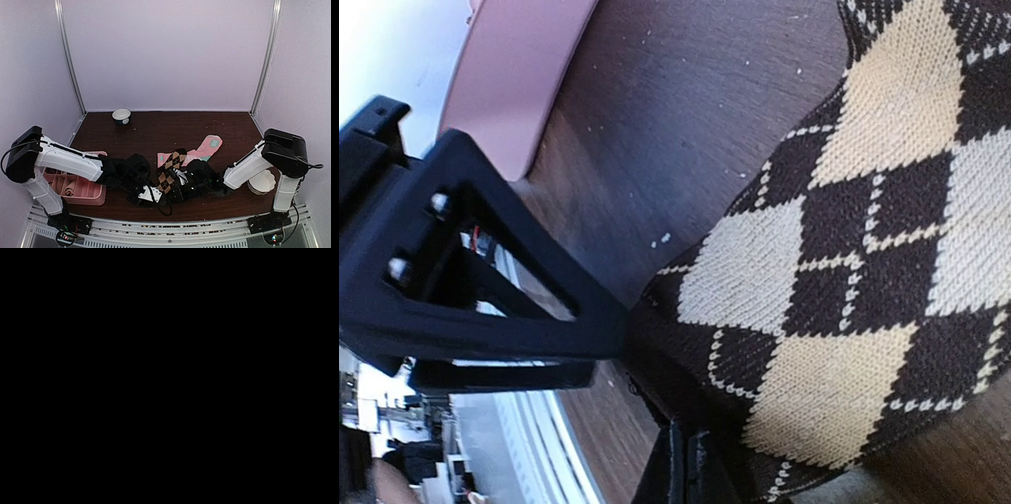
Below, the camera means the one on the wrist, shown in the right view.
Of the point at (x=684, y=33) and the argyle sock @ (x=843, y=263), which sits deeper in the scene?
The farther one is the point at (x=684, y=33).
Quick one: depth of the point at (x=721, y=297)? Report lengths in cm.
I'd estimate 9.5 centimeters.
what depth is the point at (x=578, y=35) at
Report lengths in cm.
Approximately 22.9 centimeters.
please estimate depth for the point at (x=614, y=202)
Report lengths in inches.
6.3 inches, roughly.
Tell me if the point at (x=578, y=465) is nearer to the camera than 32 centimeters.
yes
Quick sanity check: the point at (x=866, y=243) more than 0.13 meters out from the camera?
no
